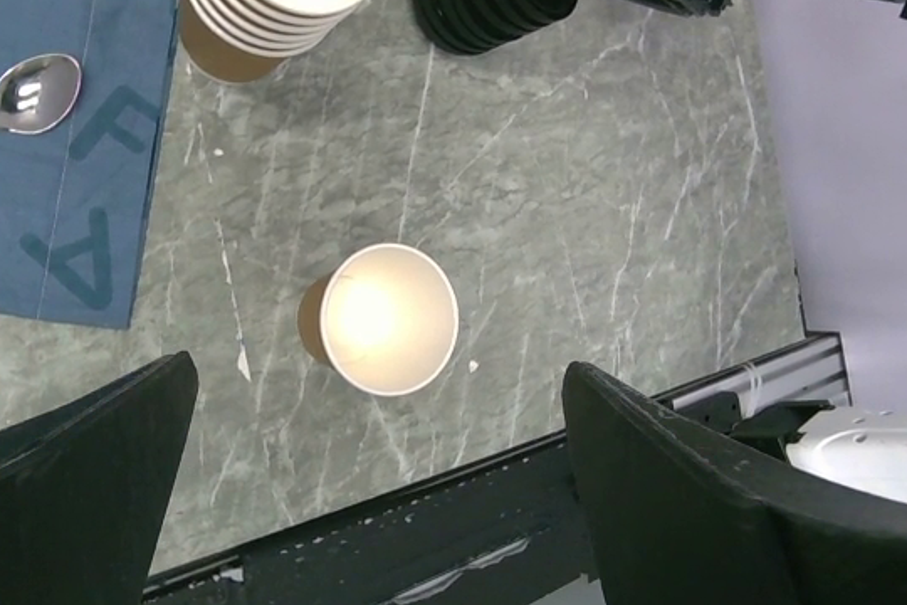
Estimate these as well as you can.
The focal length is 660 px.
finger-to-spoon gap (m):
0.330
